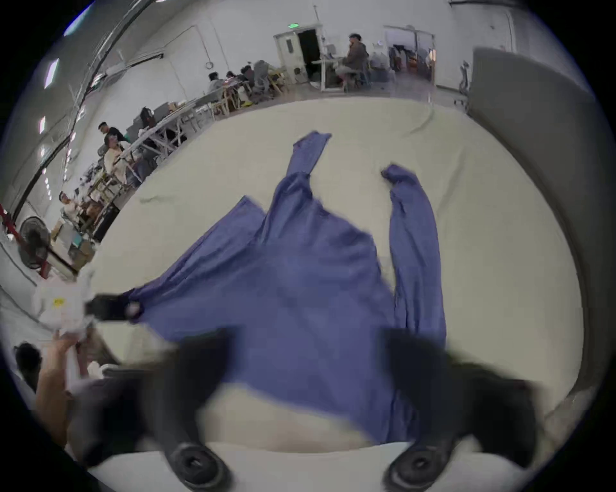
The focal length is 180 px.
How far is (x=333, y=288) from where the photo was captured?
0.256 m

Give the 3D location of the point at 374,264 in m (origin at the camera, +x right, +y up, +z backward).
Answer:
(0.100, -0.027, -0.261)

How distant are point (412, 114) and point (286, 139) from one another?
0.601 metres

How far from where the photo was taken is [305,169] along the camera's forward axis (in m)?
0.436

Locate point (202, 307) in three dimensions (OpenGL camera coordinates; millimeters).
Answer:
(-181, -106, -270)

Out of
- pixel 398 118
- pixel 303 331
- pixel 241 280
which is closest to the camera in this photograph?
pixel 303 331

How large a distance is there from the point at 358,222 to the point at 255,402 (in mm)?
332

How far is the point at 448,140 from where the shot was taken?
44.4cm

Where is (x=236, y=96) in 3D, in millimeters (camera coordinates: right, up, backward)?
(-1833, 3846, -3389)

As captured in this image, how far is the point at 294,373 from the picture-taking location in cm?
19.9

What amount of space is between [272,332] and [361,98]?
4.006 feet

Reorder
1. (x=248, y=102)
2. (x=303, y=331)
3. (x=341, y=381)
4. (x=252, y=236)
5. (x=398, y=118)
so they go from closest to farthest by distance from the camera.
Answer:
(x=341, y=381) → (x=303, y=331) → (x=252, y=236) → (x=398, y=118) → (x=248, y=102)

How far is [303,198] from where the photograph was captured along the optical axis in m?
0.365

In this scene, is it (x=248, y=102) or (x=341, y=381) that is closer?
(x=341, y=381)

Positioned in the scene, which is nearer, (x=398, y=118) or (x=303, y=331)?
(x=303, y=331)

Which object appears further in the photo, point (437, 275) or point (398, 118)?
point (398, 118)

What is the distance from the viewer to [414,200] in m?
0.311

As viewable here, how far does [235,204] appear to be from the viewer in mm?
412

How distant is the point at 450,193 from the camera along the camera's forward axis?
0.314 metres

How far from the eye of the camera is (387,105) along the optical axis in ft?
2.309

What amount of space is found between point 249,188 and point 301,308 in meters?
0.335

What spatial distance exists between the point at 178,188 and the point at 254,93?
179.30 inches

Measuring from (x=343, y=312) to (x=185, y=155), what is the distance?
1.097m
